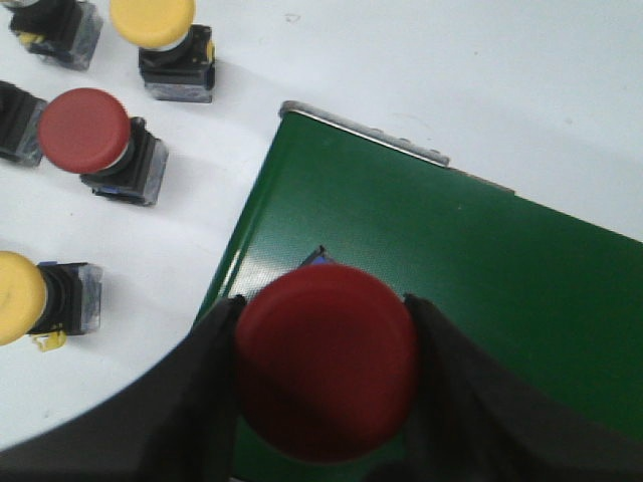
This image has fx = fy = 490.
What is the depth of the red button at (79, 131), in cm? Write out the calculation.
Physical span ~ 3.8 cm
Opposite edges: (38, 131), (130, 131)
Span in pixels = 130 - 38 = 92 px
Depth = focal length * physical span / span in pixels = 490 * 3.8 / 92 = 20.2 cm
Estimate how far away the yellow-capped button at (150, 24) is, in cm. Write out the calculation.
Physical span ~ 3.3 cm
Opposite edges: (114, 24), (190, 24)
Span in pixels = 190 - 114 = 76 px
Depth = focal length * physical span / span in pixels = 490 * 3.3 / 76 = 21.3 cm
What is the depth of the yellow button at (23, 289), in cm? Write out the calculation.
Physical span ~ 3.1 cm
Opposite edges: (23, 257), (23, 334)
Span in pixels = 334 - 257 = 77 px
Depth = focal length * physical span / span in pixels = 490 * 3.1 / 77 = 19.7 cm
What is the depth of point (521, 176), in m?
0.297
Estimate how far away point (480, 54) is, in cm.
31.0
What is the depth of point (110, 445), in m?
0.062
